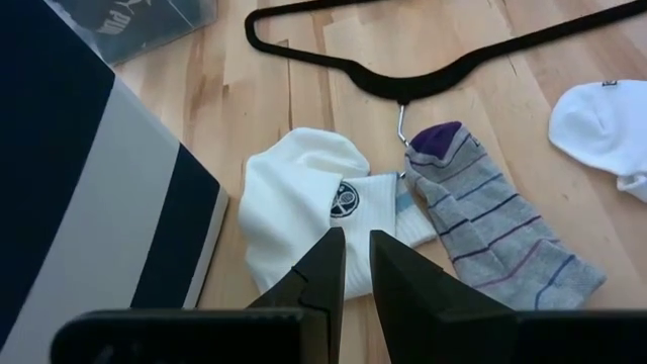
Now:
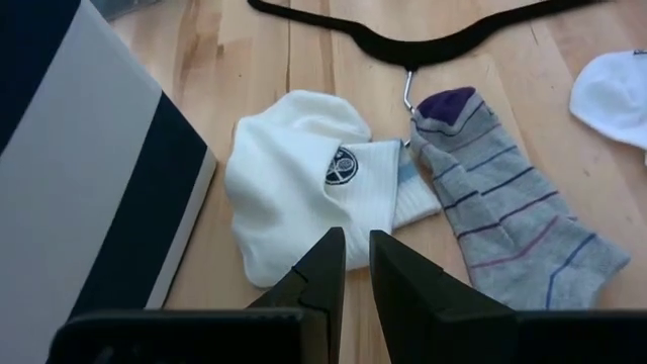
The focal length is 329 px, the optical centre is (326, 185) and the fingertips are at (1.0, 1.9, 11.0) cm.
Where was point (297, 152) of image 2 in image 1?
[303, 187]
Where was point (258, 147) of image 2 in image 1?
[266, 184]
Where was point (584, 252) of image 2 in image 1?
[565, 272]
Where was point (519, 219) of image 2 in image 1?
[506, 243]
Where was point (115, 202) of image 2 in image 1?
[146, 247]
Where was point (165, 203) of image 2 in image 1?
[186, 243]
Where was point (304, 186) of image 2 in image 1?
[311, 220]
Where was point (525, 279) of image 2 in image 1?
[514, 299]
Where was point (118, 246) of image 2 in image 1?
[149, 285]
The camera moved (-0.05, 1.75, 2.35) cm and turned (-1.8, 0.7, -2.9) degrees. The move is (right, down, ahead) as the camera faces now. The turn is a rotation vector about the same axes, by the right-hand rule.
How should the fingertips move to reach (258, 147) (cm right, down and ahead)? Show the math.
Same point in image 1: (266, 184)
Lens distortion: small
With the camera's turn undone = (266, 184) rotated by (1.8, -0.7, 2.9) degrees = (262, 171)
Shift in y = 171 - 147 = 24 px
Pixels from centre = 171 - 185 = -14 px
Depth = (focal length × move down - pixels from centre × move ahead) / shift = (329 × 1.75 - (-14) × 2.35) / 24 = (575.75 - (-32.9)) / 24 = 608.65 / 24 = 25.4 cm
Right of the camera = (x - centre x) × depth / focal length = (258 - 326) × 25.4 / 329 = -5.2 cm
Down from the camera = (y - centre y) × depth / focal length = (147 - 185) × 25.4 / 329 = -2.9 cm
Offset = (right, down, depth) - fingertips = (-5.2, -2.9, 25.4) - (1.0, 1.9, 11.0) = (-6.2, -4.8, 14.4) cm
Would closing now pinch that exact spot? no
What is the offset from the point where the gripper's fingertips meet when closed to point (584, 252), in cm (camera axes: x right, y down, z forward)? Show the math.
Same point in image 1: (565, 272)
Lens distortion: small
With the camera's turn undone = (565, 272) rotated by (1.8, -0.7, 2.9) degrees = (553, 272)
Shift in x = 553 - 584 = -31 px
Pixels from centre = 553 - 326 = 227 px
Depth = (focal length × move right - pixels from centre × move ahead) / shift = (329 × (-0.05) - 227 × 2.35) / (-31) = (-16.45 - 533.45) / (-31) = -549.9 / (-31) = 17.7 cm
Right of the camera ≈ 14.1 cm
Down from the camera ≈ 3.6 cm
Offset = (right, down, depth) - fingertips = (14.1, 3.6, 17.7) - (1.0, 1.9, 11.0) = (13.1, 1.7, 6.7) cm
Would closing now pinch that exact spot? no
